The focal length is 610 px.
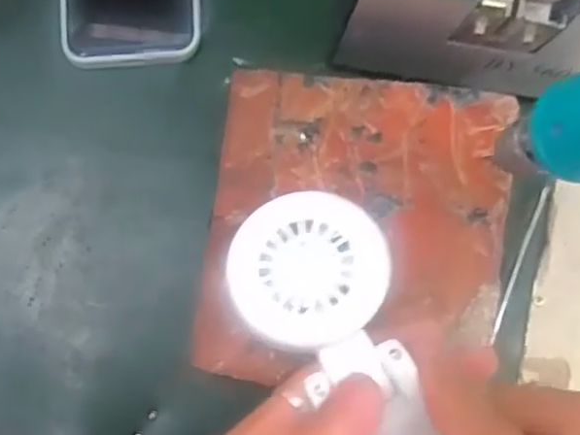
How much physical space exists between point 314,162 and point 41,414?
0.618 ft

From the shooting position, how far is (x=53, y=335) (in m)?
0.302

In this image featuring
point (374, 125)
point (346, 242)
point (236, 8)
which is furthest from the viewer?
point (236, 8)

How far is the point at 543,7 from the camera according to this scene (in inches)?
11.46

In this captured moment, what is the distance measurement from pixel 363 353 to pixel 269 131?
117 mm

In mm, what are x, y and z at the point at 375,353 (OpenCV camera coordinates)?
(30, 52, 236)

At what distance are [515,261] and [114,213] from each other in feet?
0.670

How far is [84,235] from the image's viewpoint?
1.032ft

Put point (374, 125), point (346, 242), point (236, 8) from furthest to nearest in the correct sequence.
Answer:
1. point (236, 8)
2. point (374, 125)
3. point (346, 242)

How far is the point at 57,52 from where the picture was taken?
0.324 meters

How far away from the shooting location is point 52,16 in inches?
12.87

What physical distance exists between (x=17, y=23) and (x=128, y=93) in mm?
71

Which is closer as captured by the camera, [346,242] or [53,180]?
[346,242]

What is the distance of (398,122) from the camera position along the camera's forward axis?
307mm

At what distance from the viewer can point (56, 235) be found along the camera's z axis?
31.3 centimetres

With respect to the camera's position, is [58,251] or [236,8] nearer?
[58,251]

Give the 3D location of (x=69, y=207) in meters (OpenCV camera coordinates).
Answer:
(-0.120, -0.007, 0.318)

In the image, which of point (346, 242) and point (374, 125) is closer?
point (346, 242)

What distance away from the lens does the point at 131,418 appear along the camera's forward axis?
11.77 inches

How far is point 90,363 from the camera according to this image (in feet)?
0.987

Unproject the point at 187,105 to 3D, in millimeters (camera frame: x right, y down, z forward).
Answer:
(-56, -59, 333)

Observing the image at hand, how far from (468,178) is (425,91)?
0.044 m

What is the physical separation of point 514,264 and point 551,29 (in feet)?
0.352
